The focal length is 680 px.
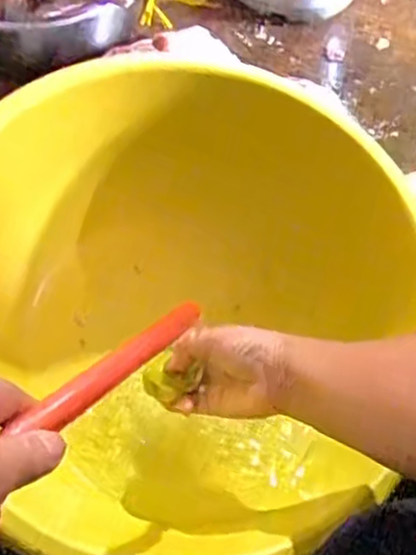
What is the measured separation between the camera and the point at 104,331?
0.699m

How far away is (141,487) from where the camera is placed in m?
0.637

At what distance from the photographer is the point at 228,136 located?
647mm

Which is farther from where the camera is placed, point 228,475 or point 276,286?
point 276,286

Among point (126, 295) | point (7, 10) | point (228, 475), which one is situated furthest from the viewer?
point (7, 10)

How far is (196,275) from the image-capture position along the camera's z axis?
72.2cm

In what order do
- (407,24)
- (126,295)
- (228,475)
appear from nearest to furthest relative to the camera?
(228,475)
(126,295)
(407,24)

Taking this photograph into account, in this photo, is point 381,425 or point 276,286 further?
point 276,286

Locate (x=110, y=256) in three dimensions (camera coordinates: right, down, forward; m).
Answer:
(-0.097, -0.021, 0.691)

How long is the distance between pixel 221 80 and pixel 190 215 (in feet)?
0.488

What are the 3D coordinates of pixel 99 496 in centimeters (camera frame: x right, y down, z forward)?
(-9.1, 18.4, 59.9)

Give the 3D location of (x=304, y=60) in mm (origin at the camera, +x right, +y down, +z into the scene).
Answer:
(150, -340, 1031)

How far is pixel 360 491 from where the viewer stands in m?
0.504

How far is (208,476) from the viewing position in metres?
0.639

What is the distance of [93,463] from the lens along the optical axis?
64.4 cm

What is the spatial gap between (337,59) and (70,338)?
628 millimetres

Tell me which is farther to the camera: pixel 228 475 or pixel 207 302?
pixel 207 302

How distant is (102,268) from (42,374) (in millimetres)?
115

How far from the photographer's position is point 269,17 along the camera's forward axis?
1069mm

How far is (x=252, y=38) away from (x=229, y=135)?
0.480 metres

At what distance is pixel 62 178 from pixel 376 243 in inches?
12.20

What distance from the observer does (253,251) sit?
709mm

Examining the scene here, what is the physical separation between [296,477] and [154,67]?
1.281 feet
